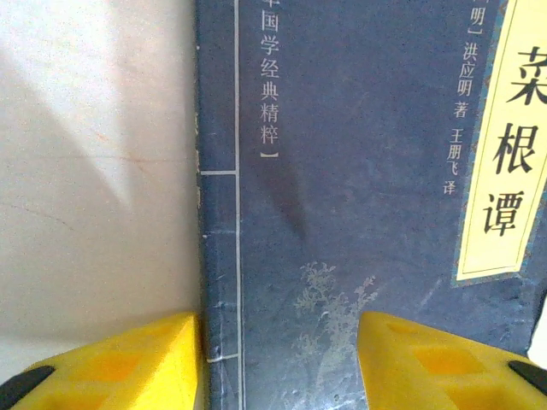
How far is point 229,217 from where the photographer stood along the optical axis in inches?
3.29

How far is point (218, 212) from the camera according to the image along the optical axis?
3.25 inches

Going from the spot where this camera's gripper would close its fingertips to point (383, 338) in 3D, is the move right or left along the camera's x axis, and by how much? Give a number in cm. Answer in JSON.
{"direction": "right", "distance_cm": 2.3}

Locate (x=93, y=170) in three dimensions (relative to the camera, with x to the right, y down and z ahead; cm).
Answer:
(-4.1, -0.7, 7.6)

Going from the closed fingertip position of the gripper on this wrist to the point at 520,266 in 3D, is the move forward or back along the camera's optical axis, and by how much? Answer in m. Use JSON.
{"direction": "forward", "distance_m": 0.030}

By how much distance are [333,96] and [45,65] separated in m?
0.07

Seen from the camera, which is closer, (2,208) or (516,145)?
(2,208)

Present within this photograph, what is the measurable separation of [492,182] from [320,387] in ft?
0.28

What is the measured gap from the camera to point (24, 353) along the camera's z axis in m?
0.08

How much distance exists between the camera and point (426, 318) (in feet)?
0.37

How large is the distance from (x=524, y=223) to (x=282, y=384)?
0.329 feet

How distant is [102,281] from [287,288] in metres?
0.05

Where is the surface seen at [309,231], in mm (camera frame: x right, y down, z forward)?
(10, 8, 92)

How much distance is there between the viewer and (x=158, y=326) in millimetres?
82

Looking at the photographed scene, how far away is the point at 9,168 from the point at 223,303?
57mm

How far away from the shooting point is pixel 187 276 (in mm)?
89

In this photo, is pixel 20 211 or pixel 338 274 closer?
pixel 20 211

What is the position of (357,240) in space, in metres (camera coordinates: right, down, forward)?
(0.024, 0.011, 0.098)

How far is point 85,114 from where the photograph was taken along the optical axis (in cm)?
7.4

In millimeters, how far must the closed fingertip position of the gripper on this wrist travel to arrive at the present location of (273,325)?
2

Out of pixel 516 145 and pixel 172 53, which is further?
pixel 516 145

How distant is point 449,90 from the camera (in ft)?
0.32

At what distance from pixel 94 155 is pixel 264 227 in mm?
44

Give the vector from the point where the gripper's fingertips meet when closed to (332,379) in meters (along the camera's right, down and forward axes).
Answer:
(0.016, 0.020, 0.011)

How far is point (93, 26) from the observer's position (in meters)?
0.07
